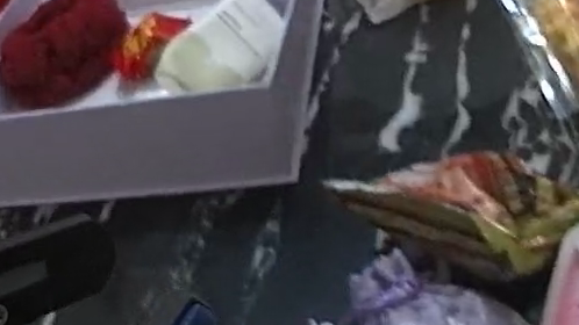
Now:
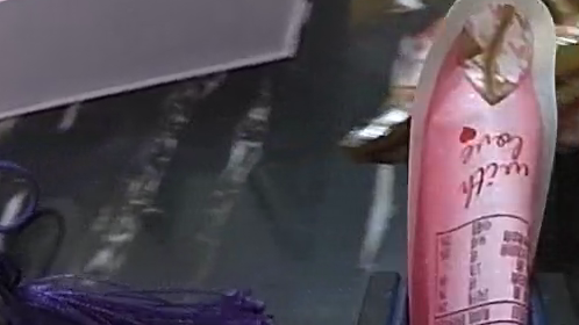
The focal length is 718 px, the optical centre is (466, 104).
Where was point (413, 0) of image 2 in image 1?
[393, 143]
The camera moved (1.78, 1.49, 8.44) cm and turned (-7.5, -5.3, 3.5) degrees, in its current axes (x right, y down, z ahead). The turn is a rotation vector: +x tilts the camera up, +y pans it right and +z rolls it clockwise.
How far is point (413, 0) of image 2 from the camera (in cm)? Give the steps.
Same point in image 1: (393, 143)
Lens distortion: small
With the camera's turn undone = (393, 143) rotated by (7.5, 5.3, -3.5) degrees = (459, 51)
Disparity in y = 51 − 0 = 51 px
Pixels from centre = 51 − 104 = -53 px
Depth = (focal length × move down − pixels from centre × move ahead) / disparity = (718 × 1.49 − (-53) × 8.44) / 51 = (1069.82 − (-447.32)) / 51 = 1517.14 / 51 = 29.7 cm
